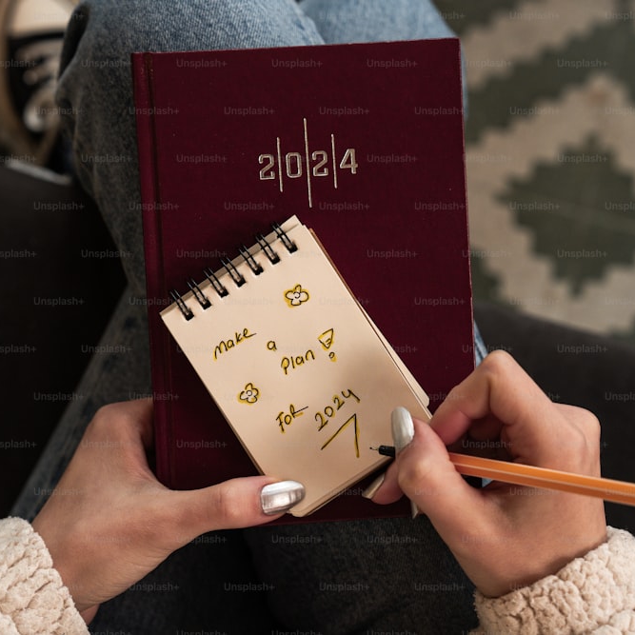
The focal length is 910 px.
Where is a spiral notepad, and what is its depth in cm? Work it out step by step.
Location: (292, 362)
Endpoints: (227, 259), (361, 476)
Size in the image = √((361 - 227)² + (476 - 259)²) = 255 px
Actual size ≈ 10.9 cm
Distance = focal length · actual size / size in the image = 910 · 10.9 / 255 = 38.9 cm
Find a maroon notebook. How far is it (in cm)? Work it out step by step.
Location: (323, 176)
Endpoints: (247, 473), (342, 47)
Size in the image = √((342 - 247)² + (473 - 47)²) = 436 px
Actual size ≈ 19.3 cm
Distance = focal length · actual size / size in the image = 910 · 19.3 / 436 = 40.3 cm
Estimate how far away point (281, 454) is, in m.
0.385
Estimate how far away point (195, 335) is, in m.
0.383
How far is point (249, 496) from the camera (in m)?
0.372
